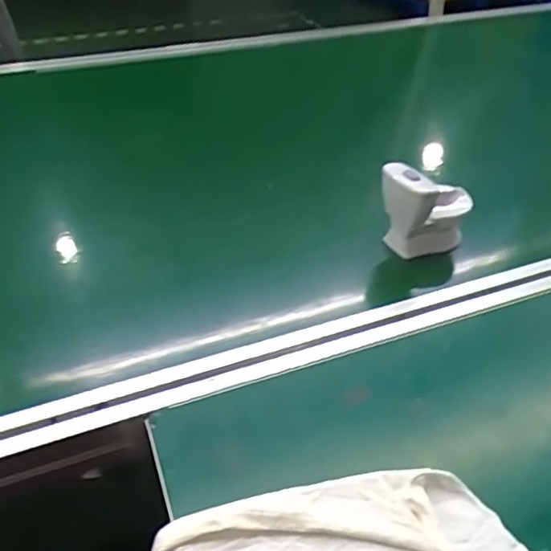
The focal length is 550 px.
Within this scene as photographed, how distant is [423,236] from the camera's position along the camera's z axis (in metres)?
0.585

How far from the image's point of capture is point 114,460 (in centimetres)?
45.6

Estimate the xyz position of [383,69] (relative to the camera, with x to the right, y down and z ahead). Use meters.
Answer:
(0.247, -0.471, 1.254)

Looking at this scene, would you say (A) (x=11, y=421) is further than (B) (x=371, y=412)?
Yes

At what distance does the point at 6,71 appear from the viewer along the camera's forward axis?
0.959 meters

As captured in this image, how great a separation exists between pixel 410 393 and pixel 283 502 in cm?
23.8

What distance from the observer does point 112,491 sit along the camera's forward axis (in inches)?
31.46

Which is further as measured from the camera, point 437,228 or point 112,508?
point 112,508

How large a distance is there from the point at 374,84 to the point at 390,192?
79.5cm

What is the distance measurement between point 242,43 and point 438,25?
50.3 centimetres

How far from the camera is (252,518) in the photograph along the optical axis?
1.213ft

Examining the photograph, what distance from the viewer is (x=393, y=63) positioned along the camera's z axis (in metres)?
1.257

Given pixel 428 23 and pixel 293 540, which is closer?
pixel 293 540

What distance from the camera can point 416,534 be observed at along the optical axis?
1.209 ft

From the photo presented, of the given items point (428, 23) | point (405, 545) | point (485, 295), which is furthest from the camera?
point (428, 23)

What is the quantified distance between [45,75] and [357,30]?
2.072ft

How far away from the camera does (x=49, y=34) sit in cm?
216.9

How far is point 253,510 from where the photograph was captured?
1.218 ft

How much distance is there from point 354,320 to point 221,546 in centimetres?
24.0

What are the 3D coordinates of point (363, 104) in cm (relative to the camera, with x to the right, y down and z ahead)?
(21.2, -41.4, 132.4)

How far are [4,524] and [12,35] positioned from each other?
130.9cm

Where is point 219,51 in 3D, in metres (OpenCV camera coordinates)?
(-0.103, -0.413, 1.013)

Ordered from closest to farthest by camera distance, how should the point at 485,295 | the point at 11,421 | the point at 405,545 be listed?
the point at 405,545 < the point at 485,295 < the point at 11,421
